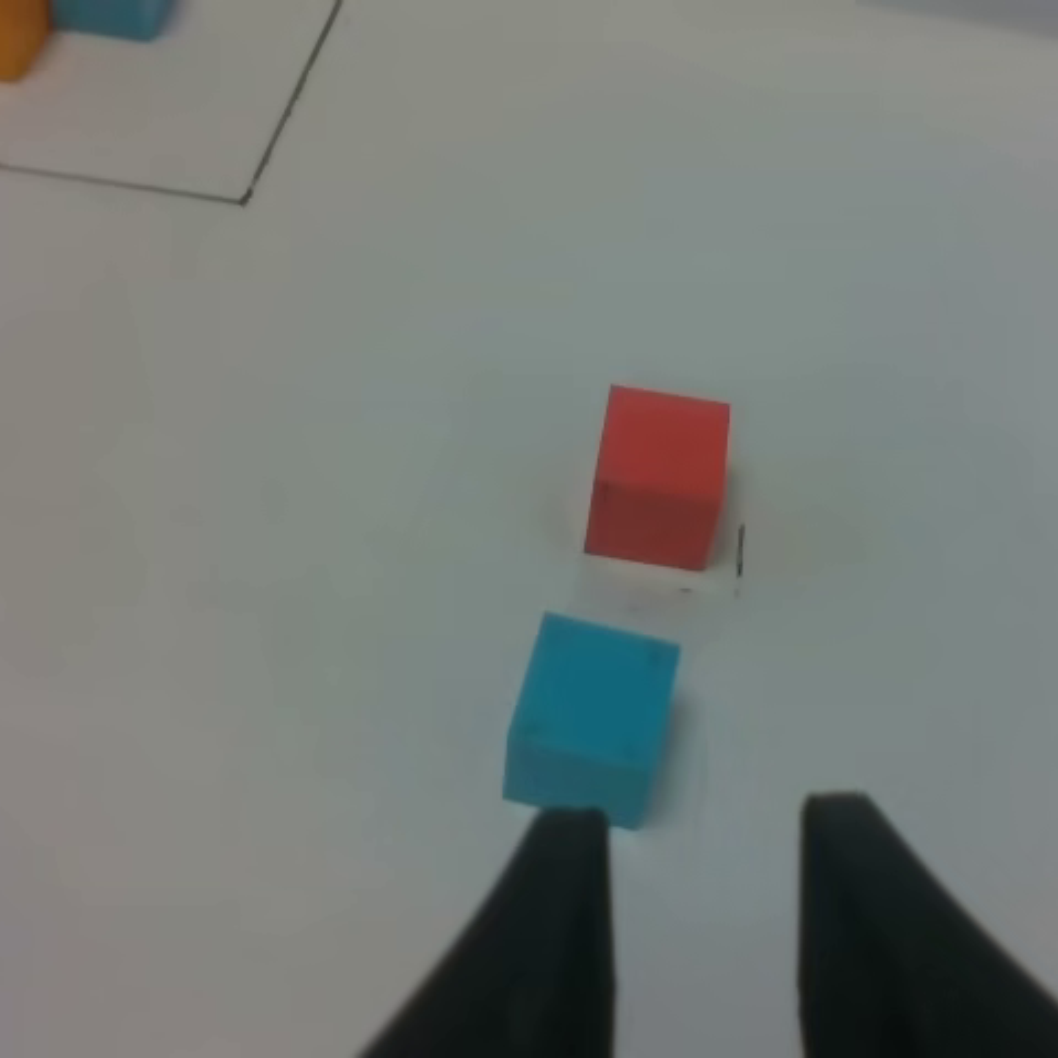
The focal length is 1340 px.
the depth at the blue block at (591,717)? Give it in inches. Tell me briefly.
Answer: Roughly 14.1 inches from the viewpoint.
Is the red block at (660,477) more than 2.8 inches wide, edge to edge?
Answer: no
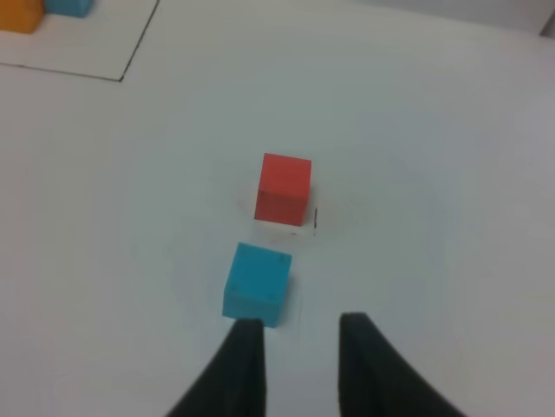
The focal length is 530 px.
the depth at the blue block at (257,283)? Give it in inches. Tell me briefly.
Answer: Roughly 14.1 inches from the viewpoint.
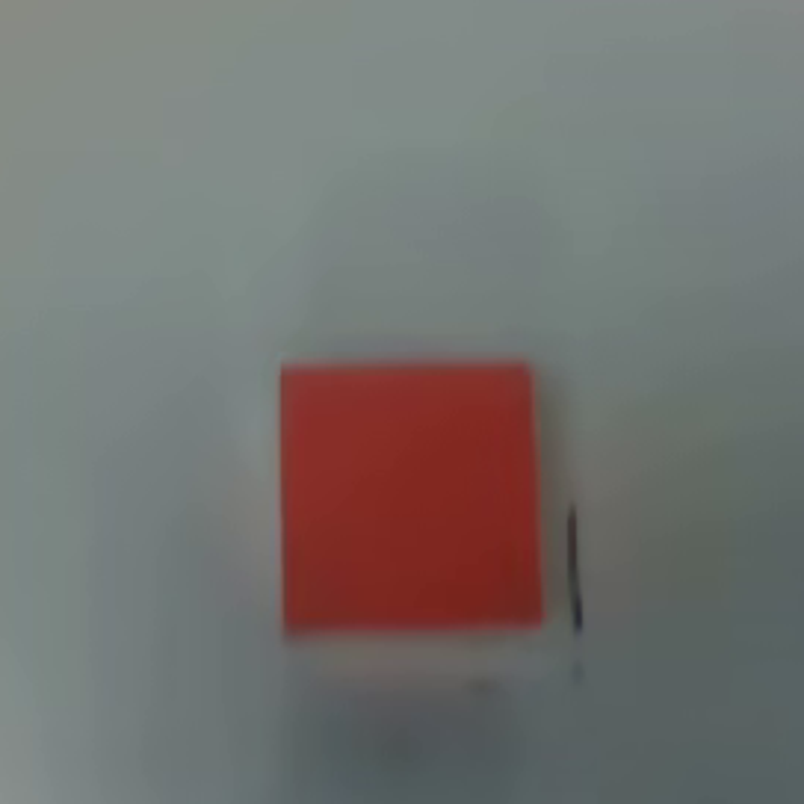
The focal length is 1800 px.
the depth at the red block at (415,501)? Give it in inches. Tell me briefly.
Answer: Roughly 10.7 inches from the viewpoint.
